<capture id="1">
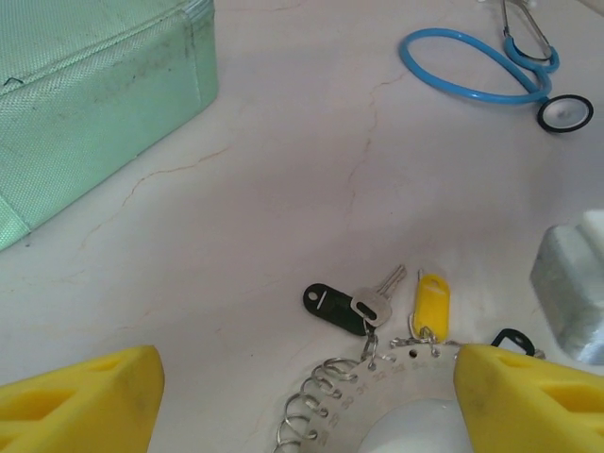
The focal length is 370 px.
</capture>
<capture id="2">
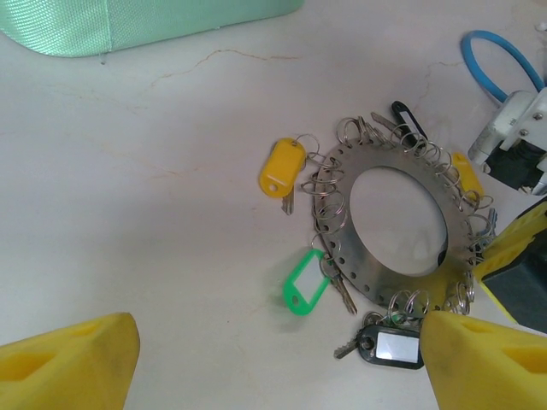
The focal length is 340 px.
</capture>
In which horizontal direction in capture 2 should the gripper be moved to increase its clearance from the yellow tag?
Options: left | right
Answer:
left
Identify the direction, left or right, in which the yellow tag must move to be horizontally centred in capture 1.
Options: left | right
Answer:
left
